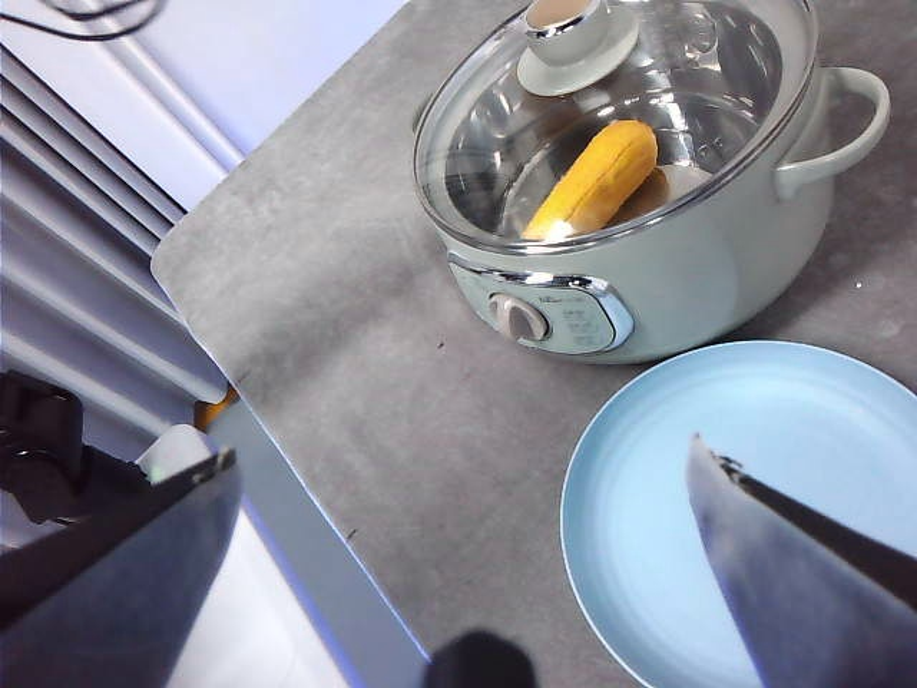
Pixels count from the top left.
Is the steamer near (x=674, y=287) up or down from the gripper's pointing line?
Down.

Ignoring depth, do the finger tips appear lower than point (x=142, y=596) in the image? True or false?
False.

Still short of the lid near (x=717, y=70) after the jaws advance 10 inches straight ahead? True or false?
True.

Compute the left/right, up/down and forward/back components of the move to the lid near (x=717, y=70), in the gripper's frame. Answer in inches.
Right: 6.5 inches, up: 3.3 inches, forward: 14.0 inches.

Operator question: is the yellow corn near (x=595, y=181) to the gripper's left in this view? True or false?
False.

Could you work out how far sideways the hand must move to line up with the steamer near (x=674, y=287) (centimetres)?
Right: 11.0 centimetres.

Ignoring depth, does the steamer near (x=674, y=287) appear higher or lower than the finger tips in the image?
Higher.

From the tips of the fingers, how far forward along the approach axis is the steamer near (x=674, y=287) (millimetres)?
Approx. 220 millimetres.

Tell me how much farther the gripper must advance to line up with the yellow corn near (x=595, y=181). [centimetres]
Approx. 31.5 centimetres.

